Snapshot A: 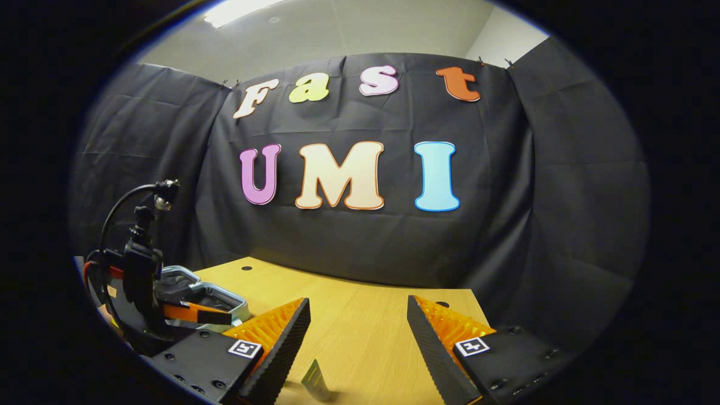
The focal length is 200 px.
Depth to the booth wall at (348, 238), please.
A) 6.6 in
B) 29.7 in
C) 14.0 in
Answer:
B
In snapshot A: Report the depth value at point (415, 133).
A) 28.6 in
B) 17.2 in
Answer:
A
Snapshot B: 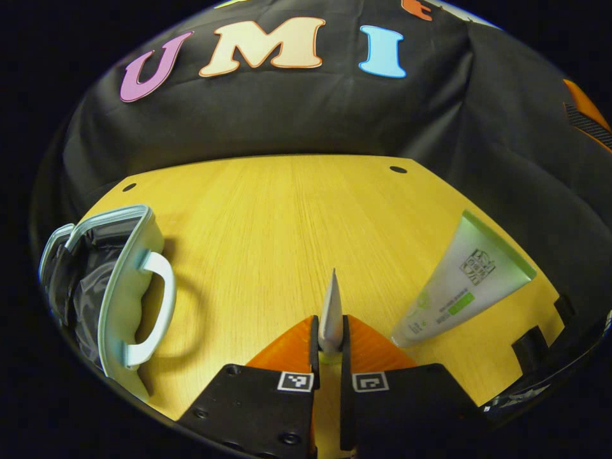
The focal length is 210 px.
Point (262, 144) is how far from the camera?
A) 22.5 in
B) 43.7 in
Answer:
A
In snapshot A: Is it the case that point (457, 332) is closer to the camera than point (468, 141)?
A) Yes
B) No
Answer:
A
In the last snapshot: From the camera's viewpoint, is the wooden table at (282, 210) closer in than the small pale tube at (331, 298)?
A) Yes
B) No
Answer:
B
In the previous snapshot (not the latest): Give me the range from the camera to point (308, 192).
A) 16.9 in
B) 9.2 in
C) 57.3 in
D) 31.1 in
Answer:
D
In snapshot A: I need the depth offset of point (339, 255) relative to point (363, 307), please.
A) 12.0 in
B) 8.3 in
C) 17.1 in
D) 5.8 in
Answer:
B
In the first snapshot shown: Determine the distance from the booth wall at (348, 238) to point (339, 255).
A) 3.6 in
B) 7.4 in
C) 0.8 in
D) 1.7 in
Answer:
A
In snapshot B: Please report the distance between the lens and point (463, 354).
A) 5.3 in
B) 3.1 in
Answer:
A
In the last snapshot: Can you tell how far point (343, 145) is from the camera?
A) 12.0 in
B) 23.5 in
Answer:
B
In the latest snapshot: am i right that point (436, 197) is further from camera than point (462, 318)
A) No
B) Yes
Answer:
B
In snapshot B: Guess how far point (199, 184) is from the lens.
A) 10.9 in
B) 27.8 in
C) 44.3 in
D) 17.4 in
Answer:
D
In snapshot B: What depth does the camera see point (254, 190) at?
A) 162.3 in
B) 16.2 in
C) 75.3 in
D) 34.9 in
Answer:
B
